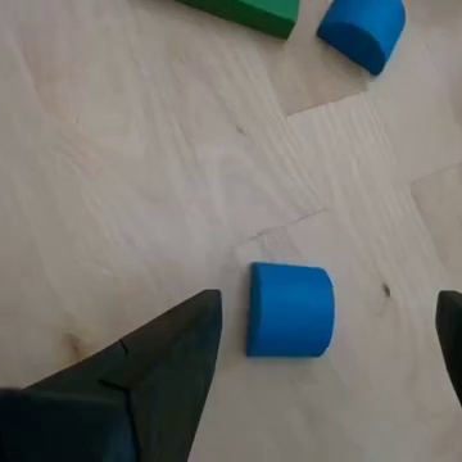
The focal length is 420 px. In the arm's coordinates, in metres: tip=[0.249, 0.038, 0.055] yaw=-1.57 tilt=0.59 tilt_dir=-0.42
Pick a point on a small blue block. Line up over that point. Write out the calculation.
Small blue block: at (290, 309)
Where the gripper would land: (285, 303)
Offset right in the picture ~ 0.002 m
Offset up in the picture ~ -0.003 m
Picture right, in the arm's axes = (cos(yaw), sin(yaw)) = (cos(-1.57), sin(-1.57)) = (0.001, -1.000)
Picture up, in the arm's axes = (-sin(yaw), cos(yaw)) = (1.000, 0.001)
Move = offset right * picture right + offset up * picture up = 0.002 * (0.001, -1.000) + (-0.003) * (1.000, 0.001) = (-0.003, -0.002) m
Goal = tip + move = (0.249, 0.038) + (-0.003, -0.002) = (0.246, 0.036) m
Distance to move = sqrt((-0.003)**2 + (-0.002)**2) = 0.004 m
Lined up before the move (within 0.02 m)? 0.004 < 0.02, so yes
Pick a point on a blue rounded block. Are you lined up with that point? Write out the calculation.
Blue rounded block: at (361, 30)
Where the gripper would land: (285, 303)
Offset right in the picture ~ 0.036 m
Offset up in the picture ~ 0.121 m
Picture right, in the arm's axes = (cos(yaw), sin(yaw)) = (cos(-1.57), sin(-1.57)) = (0.001, -1.000)
Picture up, in the arm's axes = (-sin(yaw), cos(yaw)) = (1.000, 0.001)
Move = offset right * picture right + offset up * picture up = 0.036 * (0.001, -1.000) + 0.121 * (1.000, 0.001) = (0.121, -0.036) m
Goal = tip + move = (0.249, 0.038) + (0.121, -0.036) = (0.370, 0.002) m
Distance to move = sqrt(0.121**2 + (-0.036)**2) = 0.126 m
Lined up (within 0.02 m)? 0.126 >= 0.02, so no
